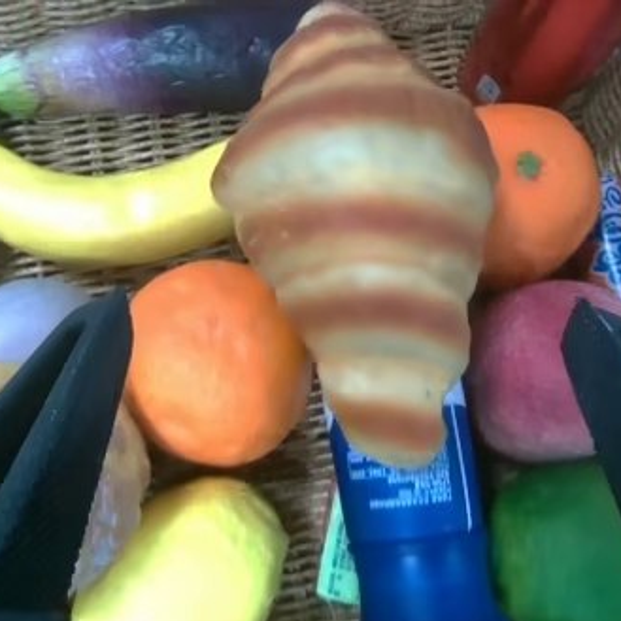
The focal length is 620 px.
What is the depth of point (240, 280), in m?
0.203
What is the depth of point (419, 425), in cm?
17.2
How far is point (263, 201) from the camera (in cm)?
17.4
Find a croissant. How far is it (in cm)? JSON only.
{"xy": [363, 227], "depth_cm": 16.4}
